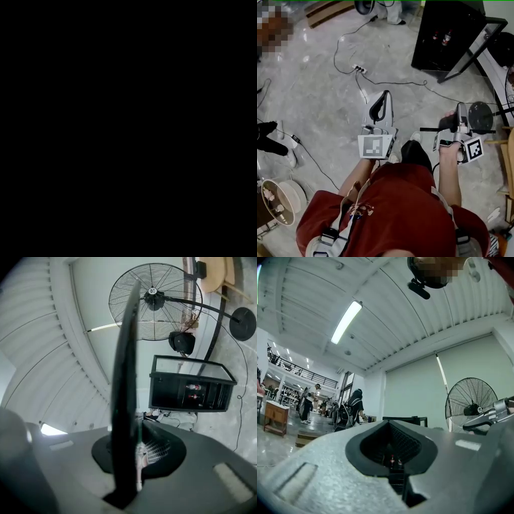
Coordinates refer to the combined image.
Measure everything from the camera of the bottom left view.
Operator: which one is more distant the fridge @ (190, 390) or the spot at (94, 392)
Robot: spot at (94, 392)
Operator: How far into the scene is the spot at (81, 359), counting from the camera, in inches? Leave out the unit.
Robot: 72.9
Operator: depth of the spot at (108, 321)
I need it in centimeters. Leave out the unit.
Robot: 125.8
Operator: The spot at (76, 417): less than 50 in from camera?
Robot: No
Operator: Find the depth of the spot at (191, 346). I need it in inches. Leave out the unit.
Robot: 35.2
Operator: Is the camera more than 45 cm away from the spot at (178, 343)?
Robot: Yes
